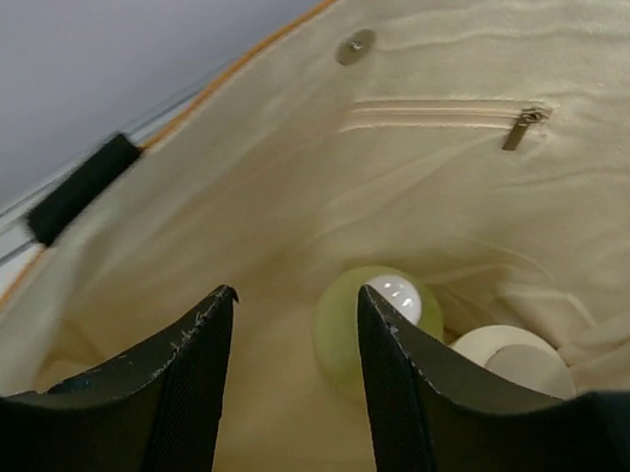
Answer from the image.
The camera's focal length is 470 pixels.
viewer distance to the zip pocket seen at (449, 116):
19 centimetres.
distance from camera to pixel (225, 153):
17 centimetres.
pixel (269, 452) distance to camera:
34 centimetres.
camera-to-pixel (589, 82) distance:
16 centimetres.
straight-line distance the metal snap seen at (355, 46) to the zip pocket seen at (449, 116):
5 centimetres.
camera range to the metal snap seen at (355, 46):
16 centimetres.
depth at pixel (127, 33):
43 centimetres.
